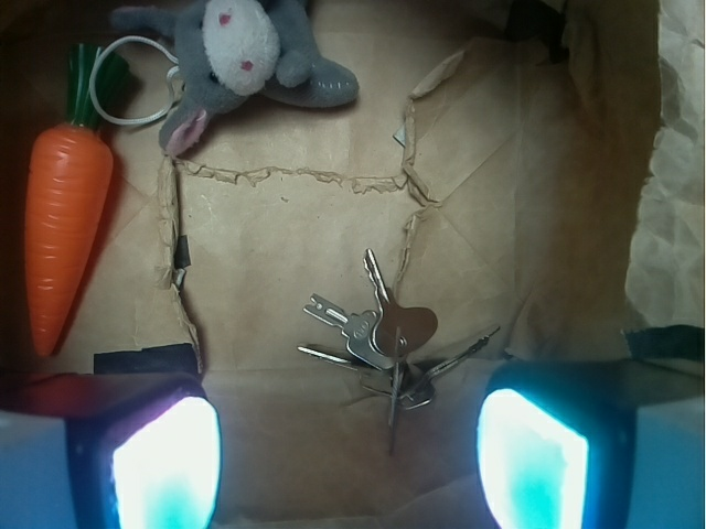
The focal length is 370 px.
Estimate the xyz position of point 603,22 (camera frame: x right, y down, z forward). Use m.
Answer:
(0.079, -0.073, 0.095)

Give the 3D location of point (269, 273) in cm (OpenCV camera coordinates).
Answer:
(-3.0, 0.2, 16.3)

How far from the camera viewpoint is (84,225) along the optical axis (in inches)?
5.37

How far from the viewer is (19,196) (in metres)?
0.146

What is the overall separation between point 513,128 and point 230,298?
14.8 cm

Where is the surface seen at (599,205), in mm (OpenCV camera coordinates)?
(104, -25, 137)

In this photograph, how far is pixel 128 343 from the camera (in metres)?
0.156

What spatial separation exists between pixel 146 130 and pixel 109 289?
6.9cm

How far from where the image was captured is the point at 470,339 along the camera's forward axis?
0.567 ft

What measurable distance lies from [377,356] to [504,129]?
11.8cm

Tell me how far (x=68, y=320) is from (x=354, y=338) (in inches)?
5.00

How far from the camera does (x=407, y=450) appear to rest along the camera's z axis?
0.144 meters

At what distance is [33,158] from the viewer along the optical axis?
126mm

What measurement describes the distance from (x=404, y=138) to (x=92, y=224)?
135 millimetres

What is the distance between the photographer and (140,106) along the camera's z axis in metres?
0.147

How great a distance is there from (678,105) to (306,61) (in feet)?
0.356

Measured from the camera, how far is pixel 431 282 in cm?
16.9

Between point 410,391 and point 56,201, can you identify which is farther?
point 410,391

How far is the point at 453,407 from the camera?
6.14 inches

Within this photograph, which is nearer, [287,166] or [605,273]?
[605,273]
